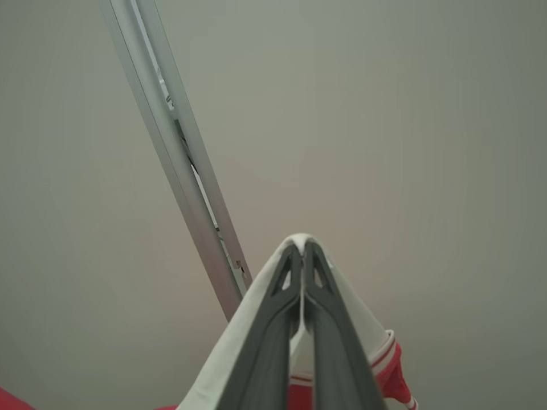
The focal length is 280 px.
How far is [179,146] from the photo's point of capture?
0.44 metres

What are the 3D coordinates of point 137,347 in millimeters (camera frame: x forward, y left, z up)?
(591, 277, -291)

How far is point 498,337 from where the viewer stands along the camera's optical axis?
35.3 centimetres

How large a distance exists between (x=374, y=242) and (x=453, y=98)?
0.20m

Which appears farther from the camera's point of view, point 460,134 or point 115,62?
point 115,62

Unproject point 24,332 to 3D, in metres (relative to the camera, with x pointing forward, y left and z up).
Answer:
(0.719, 0.615, -0.315)

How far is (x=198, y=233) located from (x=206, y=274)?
0.07 metres

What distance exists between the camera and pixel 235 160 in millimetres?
417

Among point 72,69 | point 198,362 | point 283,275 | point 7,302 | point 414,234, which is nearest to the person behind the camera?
point 283,275

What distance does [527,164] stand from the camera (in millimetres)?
292

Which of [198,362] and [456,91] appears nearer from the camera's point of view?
[456,91]

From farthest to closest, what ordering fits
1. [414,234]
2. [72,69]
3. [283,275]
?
[72,69], [414,234], [283,275]

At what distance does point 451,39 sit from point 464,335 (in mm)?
384

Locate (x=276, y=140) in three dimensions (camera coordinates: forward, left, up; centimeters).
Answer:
(38.9, -0.4, 8.8)

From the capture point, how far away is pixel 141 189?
1.553 feet

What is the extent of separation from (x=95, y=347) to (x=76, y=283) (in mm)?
161

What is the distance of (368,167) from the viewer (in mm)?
355

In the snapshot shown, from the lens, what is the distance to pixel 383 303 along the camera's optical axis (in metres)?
0.40

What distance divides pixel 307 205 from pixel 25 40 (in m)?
0.50

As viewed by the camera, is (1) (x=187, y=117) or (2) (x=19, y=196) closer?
(1) (x=187, y=117)

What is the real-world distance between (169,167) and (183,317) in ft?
0.89

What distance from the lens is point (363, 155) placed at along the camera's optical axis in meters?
0.35

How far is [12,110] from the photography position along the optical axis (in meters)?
0.50
